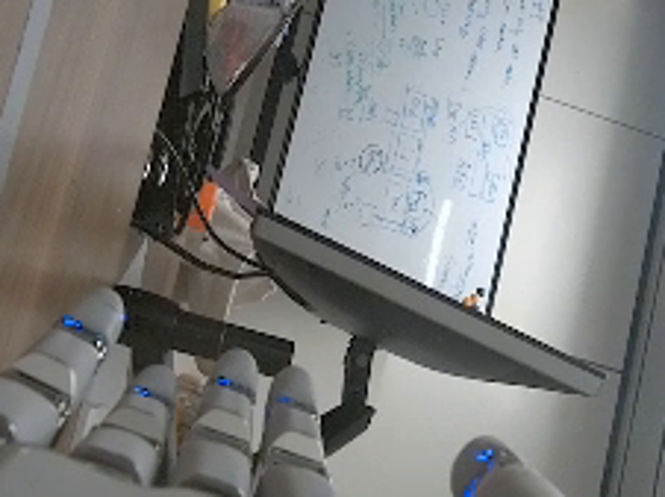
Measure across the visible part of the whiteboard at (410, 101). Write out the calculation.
Actual size ≈ 76.3 cm
Edges: (306, 75), (526, 130)
Apparent size = √((526 − 306)² + (130 − 75)²) = 227 px
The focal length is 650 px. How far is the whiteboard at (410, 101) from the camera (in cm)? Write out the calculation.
Depth = focal length × actual size / apparent size = 650 × 76.3 / 227 = 218.5 cm
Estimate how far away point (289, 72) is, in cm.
208.2
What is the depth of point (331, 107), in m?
2.115
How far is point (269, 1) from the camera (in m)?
0.758
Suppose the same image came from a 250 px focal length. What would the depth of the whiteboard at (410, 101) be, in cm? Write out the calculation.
Depth = focal length × actual size / apparent size = 250 × 76.3 / 227 = 84.0 cm
